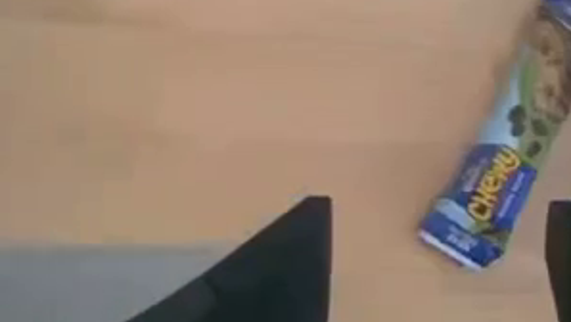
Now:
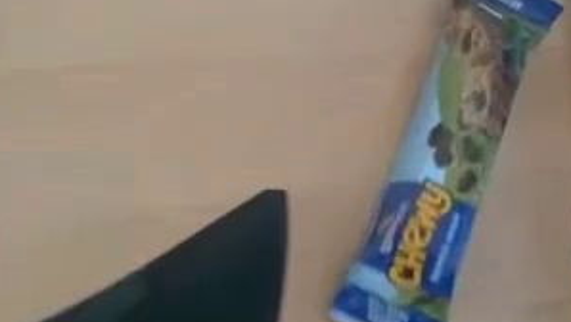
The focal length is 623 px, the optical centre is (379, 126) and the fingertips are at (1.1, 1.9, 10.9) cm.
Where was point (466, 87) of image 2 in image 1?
[540, 80]
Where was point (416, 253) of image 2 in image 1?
[489, 196]
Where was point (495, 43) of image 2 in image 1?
[567, 50]
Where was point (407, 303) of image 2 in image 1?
[477, 232]
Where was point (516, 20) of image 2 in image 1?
out of view
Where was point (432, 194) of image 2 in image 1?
[506, 155]
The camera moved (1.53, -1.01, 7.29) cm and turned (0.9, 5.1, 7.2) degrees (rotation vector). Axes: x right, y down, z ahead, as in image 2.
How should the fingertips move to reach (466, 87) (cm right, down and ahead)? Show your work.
In image 1: (540, 80)
Lens distortion: small, but there's too little parallax to triangulate reliably
Estimated depth ≈ 21.0 cm
Right of the camera = (x - centre x) * depth / focal length = (466 - 379) * 21.0 / 623 = 2.9 cm
Down from the camera = (y - centre y) * depth / focal length = (87 - 126) * 21.0 / 623 = -1.3 cm
From the fingertips = (right, down, depth) - fingertips = (2.9, -1.3, 21.0) - (1.1, 1.9, 10.9) = (1.8, -3.2, 10.1) cm
Between the fingers? no
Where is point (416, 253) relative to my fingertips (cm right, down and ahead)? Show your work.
In image 1: (489, 196)
Lens distortion: small
With the camera's turn undone = (489, 196) rotated by (-0.9, -5.1, -7.2) degrees = (441, 194)
Disparity in y = 194 - 253 = -59 px
Pixels from centre = 194 - 126 = 68 px
Depth = (focal length * move down - pixels from centre * move ahead) / disparity = (623 * (-1.01) - 68 * 7.29) / (-59) = (-629.23 - 495.72) / (-59) = -1124.95 / (-59) = 19.1 cm
Right of the camera = (x - centre x) * depth / focal length = (416 - 379) * 19.1 / 623 = 1.1 cm
Down from the camera = (y - centre y) * depth / focal length = (253 - 126) * 19.1 / 623 = 3.9 cm
From the fingertips = (right, down, depth) - fingertips = (1.1, 3.9, 19.1) - (1.1, 1.9, 10.9) = (0.0, 2.0, 8.2) cm
Between the fingers? no
